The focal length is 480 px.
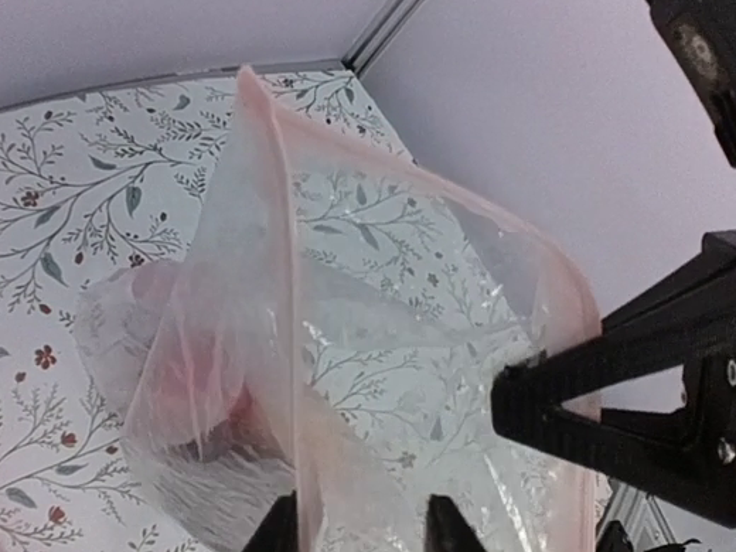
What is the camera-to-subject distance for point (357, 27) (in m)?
0.619

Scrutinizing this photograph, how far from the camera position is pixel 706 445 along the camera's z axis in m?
0.099

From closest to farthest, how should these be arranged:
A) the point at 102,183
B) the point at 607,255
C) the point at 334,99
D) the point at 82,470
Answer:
the point at 82,470, the point at 102,183, the point at 607,255, the point at 334,99

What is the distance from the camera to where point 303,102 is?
55.4cm

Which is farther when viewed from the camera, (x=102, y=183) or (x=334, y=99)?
(x=334, y=99)

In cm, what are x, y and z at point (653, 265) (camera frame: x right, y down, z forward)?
(34.3, -1.2, 51.1)

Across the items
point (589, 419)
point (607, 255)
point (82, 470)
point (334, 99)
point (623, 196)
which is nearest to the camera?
point (589, 419)

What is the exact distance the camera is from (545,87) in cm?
52.6

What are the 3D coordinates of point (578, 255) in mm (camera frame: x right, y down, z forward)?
(267, -26, 574)

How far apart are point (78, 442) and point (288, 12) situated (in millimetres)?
494

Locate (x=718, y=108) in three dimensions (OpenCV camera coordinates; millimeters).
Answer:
(87, -41, 93)

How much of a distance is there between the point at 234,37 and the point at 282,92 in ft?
0.293

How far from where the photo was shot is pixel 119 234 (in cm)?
35.7

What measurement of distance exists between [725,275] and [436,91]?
23.11 inches

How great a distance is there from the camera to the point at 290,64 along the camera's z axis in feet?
1.971

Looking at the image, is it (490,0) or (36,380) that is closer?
(36,380)

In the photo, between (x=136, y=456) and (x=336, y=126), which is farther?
(x=336, y=126)

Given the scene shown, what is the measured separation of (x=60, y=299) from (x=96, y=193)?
0.101 meters

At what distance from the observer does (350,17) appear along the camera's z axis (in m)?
0.588

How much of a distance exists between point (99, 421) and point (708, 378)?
0.341 meters

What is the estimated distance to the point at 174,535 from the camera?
0.283 meters

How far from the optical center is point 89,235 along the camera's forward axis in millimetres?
341

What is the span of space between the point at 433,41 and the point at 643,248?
38.3cm
